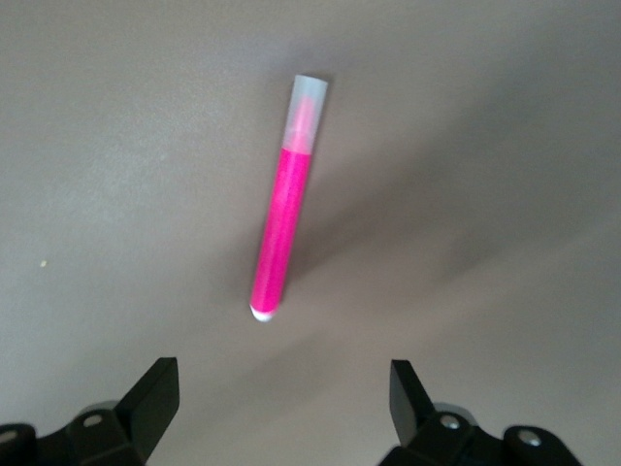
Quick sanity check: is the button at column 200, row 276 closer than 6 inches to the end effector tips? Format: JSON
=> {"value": null}
